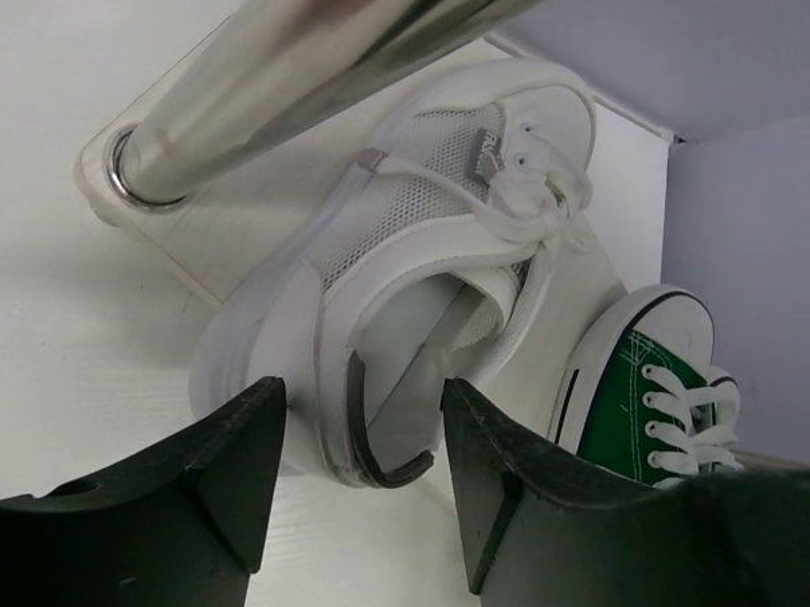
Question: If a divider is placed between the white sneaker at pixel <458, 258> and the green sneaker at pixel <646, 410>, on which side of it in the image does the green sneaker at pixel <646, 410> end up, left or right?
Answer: right

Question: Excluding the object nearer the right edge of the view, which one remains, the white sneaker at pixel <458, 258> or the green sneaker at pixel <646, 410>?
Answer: the white sneaker

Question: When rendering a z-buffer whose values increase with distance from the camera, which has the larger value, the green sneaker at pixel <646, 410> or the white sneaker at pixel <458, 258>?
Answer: the green sneaker

